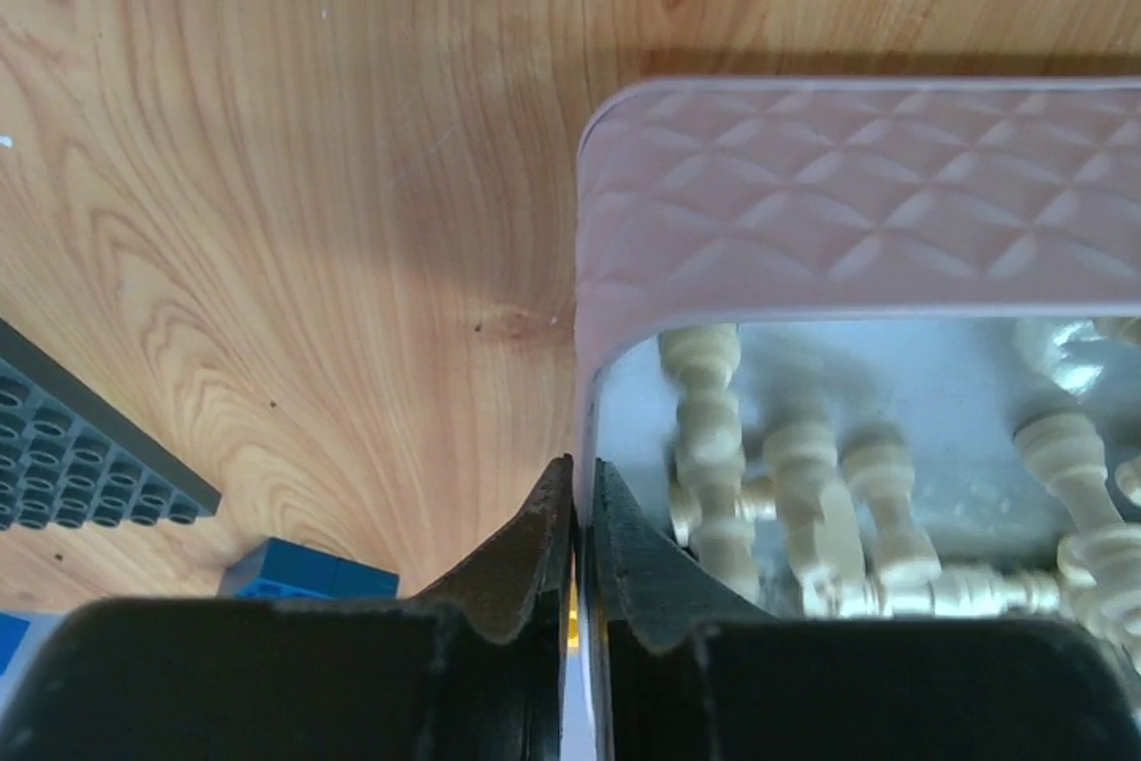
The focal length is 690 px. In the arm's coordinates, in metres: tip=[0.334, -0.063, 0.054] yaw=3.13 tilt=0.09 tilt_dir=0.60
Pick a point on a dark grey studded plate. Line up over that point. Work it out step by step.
Dark grey studded plate: pixel (84, 468)
Spot straight below the gripper: (595, 321)
Gap right in the image ≈ -0.171 m
Gap up in the image ≈ -0.072 m
Image right, in the arm's axes = (cos(yaw), sin(yaw)) = (cos(3.13), sin(3.13)) = (-1.000, 0.012)
Image up, in the arm's axes = (-sin(yaw), cos(yaw)) = (-0.012, -1.000)
Move = gap right × image right + gap up × image up = -0.171 × (-1.000, 0.012) + (-0.072) × (-0.012, -1.000) = (0.172, 0.070) m
New position = tip + move = (0.334, -0.063) + (0.172, 0.070) = (0.506, 0.007) m
Length of the move = √(0.172² + 0.070²) = 0.186 m
Lined up already (within 0.02 m)? 0.186 ≥ 0.02, so no
